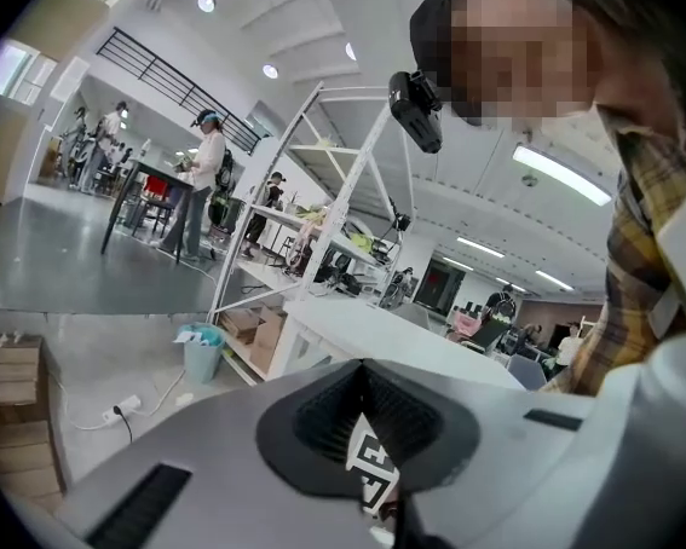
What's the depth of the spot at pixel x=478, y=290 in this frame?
Approximately 4.62 m.
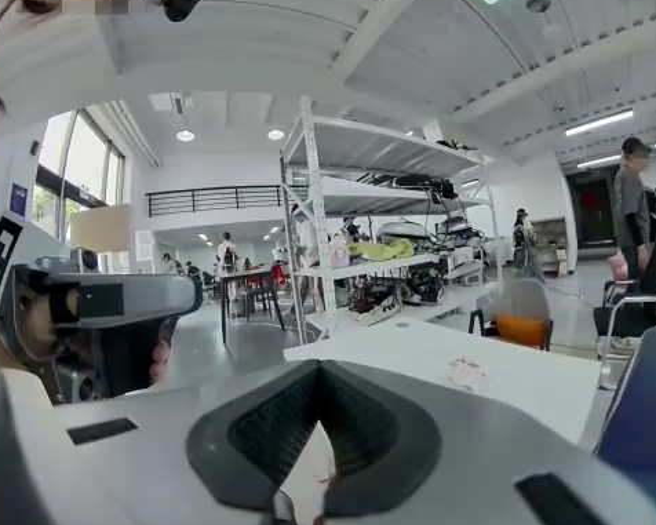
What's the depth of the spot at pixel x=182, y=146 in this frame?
Approximately 5.62 m.
